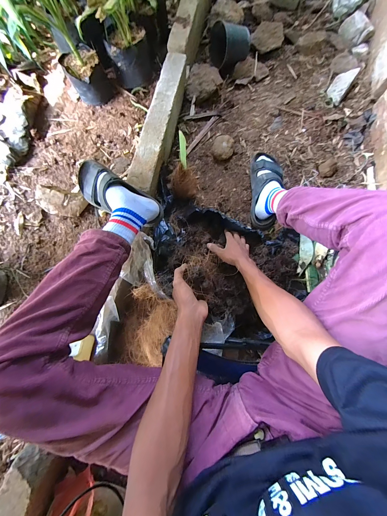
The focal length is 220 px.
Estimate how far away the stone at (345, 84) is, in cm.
88.9
